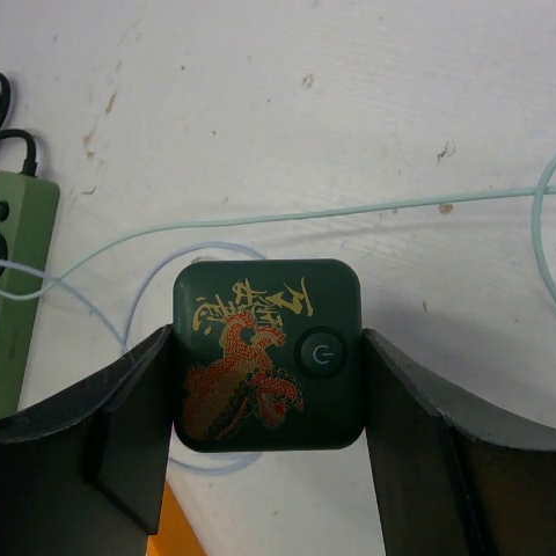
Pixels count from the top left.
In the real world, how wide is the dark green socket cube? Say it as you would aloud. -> Five centimetres.
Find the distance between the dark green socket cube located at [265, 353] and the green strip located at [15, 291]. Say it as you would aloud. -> Twenty-nine centimetres.
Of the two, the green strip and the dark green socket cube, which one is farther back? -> The green strip.
